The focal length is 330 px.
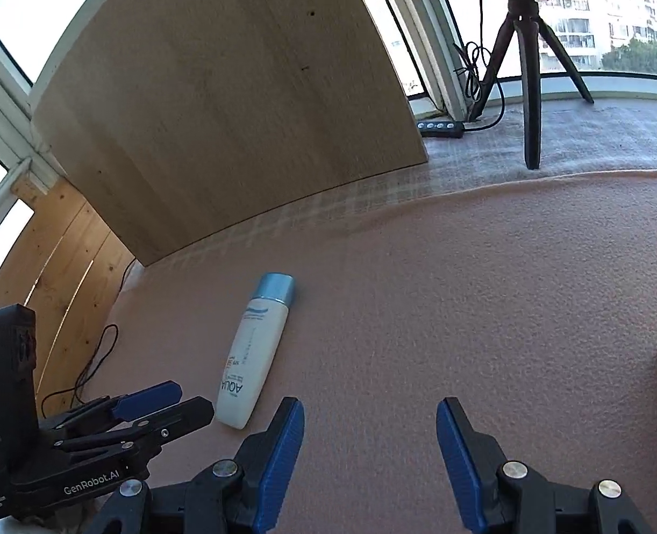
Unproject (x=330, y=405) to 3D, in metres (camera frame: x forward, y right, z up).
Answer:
(0.228, 0.000, -0.101)

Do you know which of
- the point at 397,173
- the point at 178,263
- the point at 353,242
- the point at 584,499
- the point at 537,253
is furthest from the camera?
the point at 178,263

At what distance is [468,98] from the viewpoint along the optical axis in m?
0.353

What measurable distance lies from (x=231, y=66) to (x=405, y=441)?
15.59 inches

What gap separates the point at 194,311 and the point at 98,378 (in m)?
0.279

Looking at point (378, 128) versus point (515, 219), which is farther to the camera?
point (378, 128)

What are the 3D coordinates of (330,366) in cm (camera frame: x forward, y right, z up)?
(24.9, 0.1, -7.6)

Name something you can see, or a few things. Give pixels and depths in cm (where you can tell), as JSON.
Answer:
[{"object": "power strip", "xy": [440, 128], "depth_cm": 36.8}, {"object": "ring light tripod", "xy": [526, 65]}]

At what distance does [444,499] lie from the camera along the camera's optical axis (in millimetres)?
150

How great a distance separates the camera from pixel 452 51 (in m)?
0.313

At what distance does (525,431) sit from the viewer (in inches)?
5.97

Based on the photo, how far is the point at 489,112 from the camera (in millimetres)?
362

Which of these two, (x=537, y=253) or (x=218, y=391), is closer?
(x=537, y=253)

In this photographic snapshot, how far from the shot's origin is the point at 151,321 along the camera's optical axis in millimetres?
448

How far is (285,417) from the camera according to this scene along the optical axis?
0.101 m

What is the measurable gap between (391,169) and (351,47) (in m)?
0.150

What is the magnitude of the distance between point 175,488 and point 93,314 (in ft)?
2.123

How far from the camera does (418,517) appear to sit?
0.150 meters
